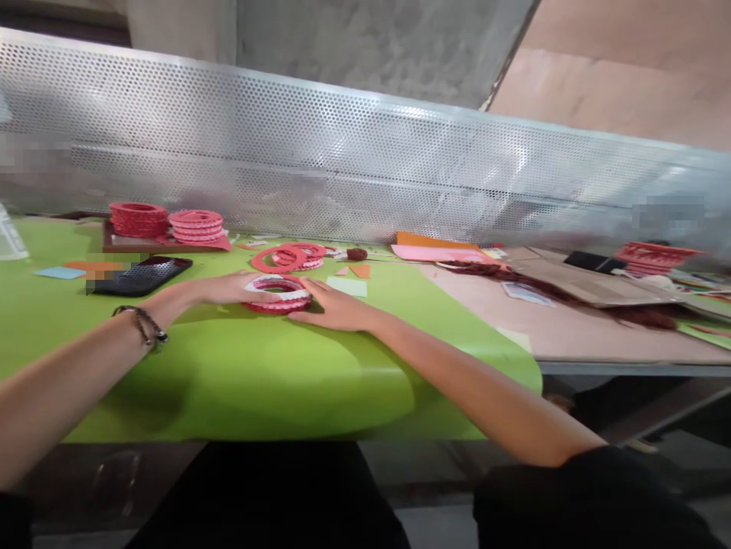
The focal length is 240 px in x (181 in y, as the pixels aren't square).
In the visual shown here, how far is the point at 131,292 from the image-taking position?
0.275 m

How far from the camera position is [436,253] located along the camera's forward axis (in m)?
0.801

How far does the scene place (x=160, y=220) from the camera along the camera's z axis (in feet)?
1.585

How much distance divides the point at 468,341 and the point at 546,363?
0.303ft

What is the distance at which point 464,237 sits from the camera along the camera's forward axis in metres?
1.022

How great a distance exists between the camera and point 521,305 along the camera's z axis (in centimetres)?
55.6

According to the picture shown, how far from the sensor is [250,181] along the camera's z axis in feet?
3.084

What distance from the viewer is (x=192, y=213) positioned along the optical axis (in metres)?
0.514

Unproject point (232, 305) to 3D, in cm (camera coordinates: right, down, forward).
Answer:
(-18.6, 5.9, 30.6)

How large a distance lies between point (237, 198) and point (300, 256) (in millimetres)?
773

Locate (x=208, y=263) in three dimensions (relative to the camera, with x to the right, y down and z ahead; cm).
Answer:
(-32.5, -3.1, 44.5)

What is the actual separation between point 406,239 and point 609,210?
811mm

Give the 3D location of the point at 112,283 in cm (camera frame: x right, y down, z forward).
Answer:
(-35.2, 1.7, 26.8)

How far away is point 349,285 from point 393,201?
2.095 ft

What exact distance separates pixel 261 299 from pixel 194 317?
3.46 inches

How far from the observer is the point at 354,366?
264 mm

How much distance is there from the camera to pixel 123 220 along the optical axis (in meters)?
0.436
